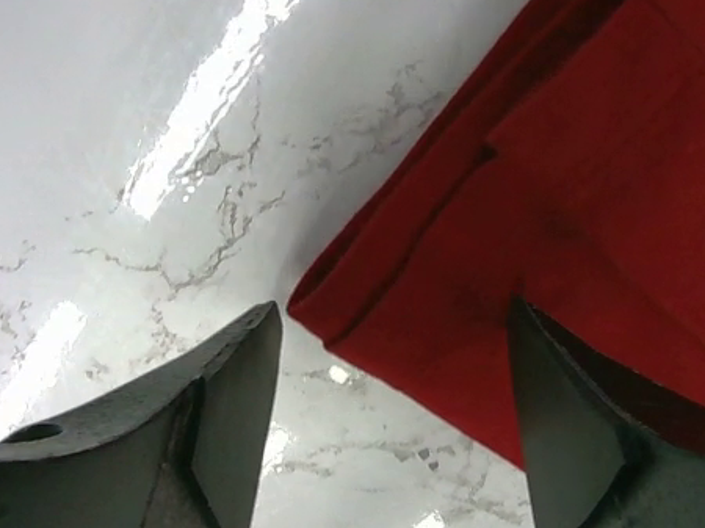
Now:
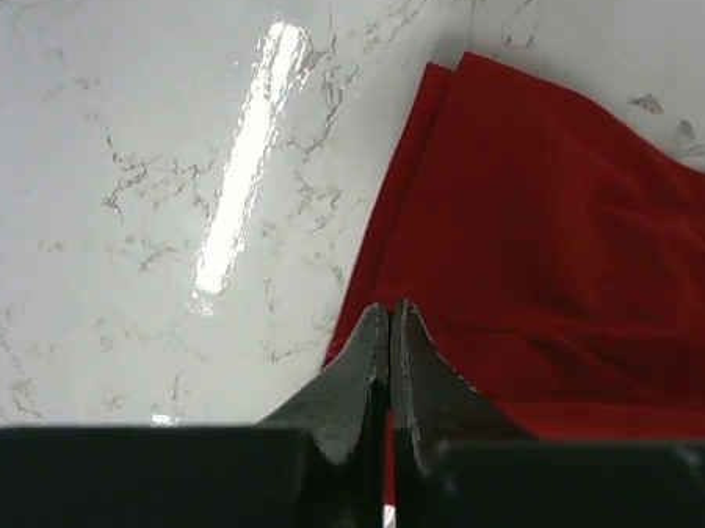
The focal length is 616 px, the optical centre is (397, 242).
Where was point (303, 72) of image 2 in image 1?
[194, 176]
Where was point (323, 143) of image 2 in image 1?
[204, 282]
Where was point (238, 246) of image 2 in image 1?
[46, 379]
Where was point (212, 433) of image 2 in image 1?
on the gripper
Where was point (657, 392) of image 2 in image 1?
out of view
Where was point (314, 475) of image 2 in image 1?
on the gripper
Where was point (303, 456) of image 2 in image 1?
on the gripper
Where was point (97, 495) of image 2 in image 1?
on the gripper
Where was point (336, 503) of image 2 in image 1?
on the gripper
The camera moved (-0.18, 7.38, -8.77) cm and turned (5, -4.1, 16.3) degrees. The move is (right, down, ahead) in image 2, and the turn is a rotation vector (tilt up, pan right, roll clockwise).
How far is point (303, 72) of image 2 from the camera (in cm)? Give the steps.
Same point in image 1: (194, 176)
Lens distortion: small
Corrected for the turn = (194, 176) rotated by (-5, 4.1, -16.3) degrees = (239, 282)
Parallax in y = 282 - 72 = 210 px
Pixels from centre = 282 - 242 = 40 px
Depth = (focal length * move down - pixels from centre * move ahead) / parallax = (616 * 7.38 - 40 * (-8.77)) / 210 = (4546.08 - (-350.8)) / 210 = 4896.88 / 210 = 23.3 cm
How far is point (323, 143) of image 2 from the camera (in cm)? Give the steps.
Same point in image 1: (204, 282)
Lens distortion: small
Corrected for the turn = (204, 282) rotated by (-5, 4.1, -16.3) degrees = (275, 381)
Parallax in y = 381 - 143 = 238 px
Pixels from centre = 381 - 242 = 139 px
Depth = (focal length * move down - pixels from centre * move ahead) / parallax = (616 * 7.38 - 139 * (-8.77)) / 238 = (4546.08 - (-1219.03)) / 238 = 5765.11 / 238 = 24.2 cm
